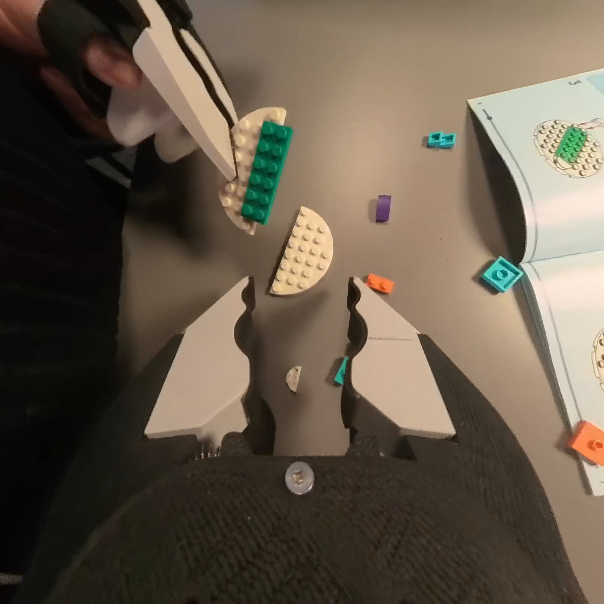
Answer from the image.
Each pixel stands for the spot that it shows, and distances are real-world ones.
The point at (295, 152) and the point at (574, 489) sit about 0.263 m from each other.
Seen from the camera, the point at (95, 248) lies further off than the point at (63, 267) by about 0.030 m.
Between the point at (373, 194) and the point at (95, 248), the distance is 0.180 m.
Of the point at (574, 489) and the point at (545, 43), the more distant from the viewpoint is the point at (545, 43).
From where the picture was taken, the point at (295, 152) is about 0.187 m away.
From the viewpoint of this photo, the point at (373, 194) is 0.175 m away.
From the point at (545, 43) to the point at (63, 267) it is 0.328 m.
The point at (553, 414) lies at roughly 0.141 m from the camera.
